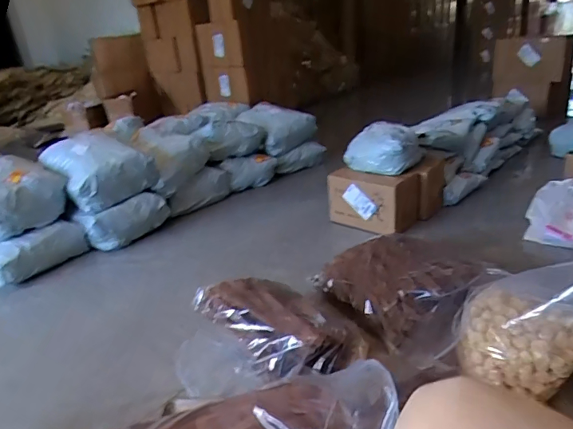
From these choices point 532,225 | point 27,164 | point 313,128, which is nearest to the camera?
point 532,225

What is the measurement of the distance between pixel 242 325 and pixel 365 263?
1.308ft

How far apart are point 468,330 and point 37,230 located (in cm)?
139.7

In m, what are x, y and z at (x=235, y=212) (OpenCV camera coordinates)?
(-0.232, -0.009, 2.017)

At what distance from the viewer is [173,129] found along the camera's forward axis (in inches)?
88.96

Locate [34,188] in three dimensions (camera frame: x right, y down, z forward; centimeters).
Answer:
(-85.5, -8.8, 152.1)

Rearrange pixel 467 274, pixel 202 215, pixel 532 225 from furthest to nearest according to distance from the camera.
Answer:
1. pixel 202 215
2. pixel 532 225
3. pixel 467 274

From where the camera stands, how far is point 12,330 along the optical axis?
1.30 meters

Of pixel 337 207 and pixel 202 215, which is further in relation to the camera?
pixel 202 215

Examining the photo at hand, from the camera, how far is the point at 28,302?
56.04 inches

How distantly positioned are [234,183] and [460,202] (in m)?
0.97

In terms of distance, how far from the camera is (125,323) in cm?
122.3

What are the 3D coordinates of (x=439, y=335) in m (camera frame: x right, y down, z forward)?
(0.341, 0.270, 0.999)

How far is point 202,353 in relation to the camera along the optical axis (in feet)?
3.50

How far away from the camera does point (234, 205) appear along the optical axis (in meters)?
2.03

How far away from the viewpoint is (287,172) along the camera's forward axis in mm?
2233

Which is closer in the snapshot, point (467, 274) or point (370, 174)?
point (467, 274)

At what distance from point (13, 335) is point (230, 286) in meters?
0.70

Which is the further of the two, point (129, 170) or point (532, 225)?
point (129, 170)

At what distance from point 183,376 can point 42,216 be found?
927mm

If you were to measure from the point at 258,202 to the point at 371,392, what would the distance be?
159.4 cm

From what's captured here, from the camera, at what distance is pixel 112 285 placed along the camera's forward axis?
1.47 m

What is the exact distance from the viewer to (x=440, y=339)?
995 mm
